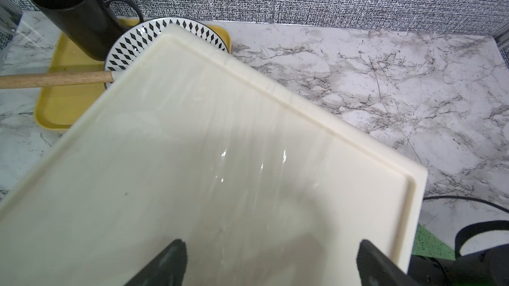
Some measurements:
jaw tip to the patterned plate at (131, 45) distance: 39.3cm
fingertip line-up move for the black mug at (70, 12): 27.4cm left, then 11.9cm up
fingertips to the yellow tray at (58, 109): 41.5cm
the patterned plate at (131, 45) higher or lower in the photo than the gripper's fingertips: higher
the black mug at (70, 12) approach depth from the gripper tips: 24.8cm
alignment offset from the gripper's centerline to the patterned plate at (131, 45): 23.7cm left, then 7.9cm up
